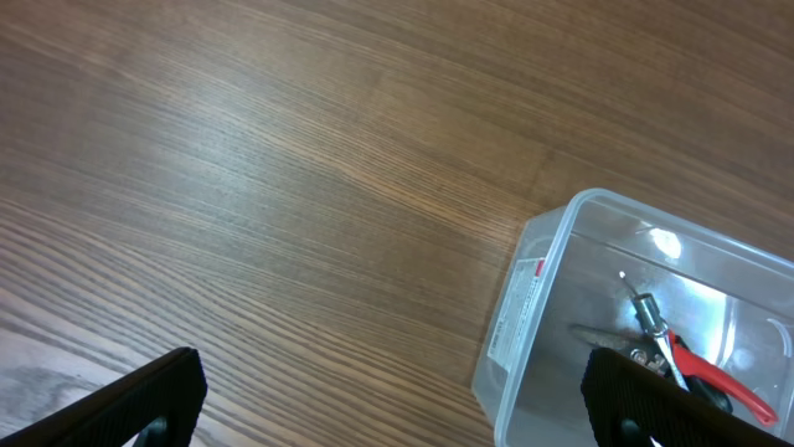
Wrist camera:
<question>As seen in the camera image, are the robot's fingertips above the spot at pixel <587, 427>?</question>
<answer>Yes.</answer>
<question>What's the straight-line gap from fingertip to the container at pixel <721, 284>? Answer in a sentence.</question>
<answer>The distance separating the container at pixel <721, 284> from the fingertips is 41 centimeters.</answer>
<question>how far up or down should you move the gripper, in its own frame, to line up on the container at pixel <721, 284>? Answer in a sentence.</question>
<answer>For the arm to point straight at the container at pixel <721, 284>, its up/down shift in the end effector's frame is 14 centimeters down.</answer>
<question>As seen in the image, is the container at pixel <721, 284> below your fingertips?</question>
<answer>No.</answer>
